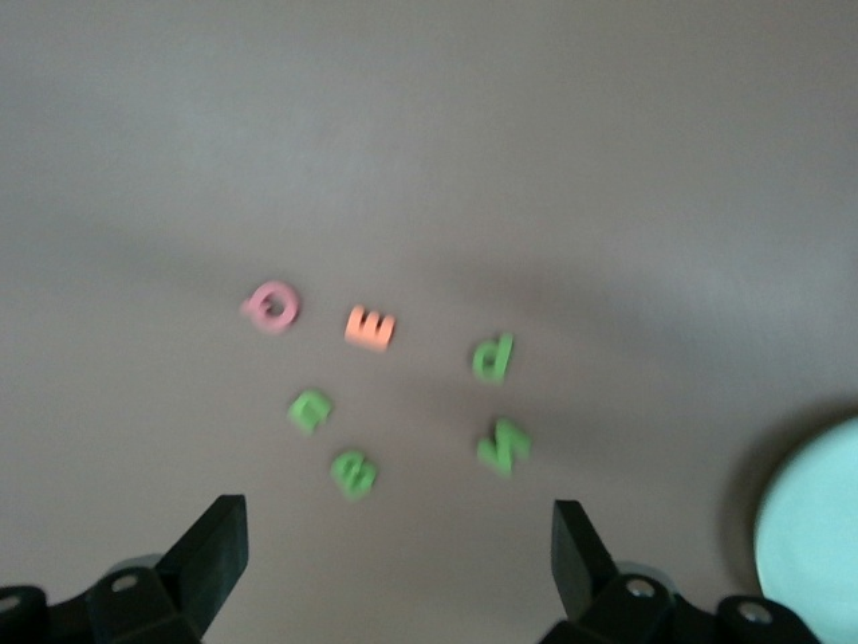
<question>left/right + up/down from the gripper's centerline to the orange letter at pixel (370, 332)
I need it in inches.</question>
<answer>Left: 1.4 in, up: 1.6 in.</answer>
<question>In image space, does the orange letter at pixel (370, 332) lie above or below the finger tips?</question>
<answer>Above.</answer>
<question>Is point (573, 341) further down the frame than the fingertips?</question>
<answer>No.</answer>
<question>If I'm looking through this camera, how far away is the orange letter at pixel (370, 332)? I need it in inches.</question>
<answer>14.8 in.</answer>
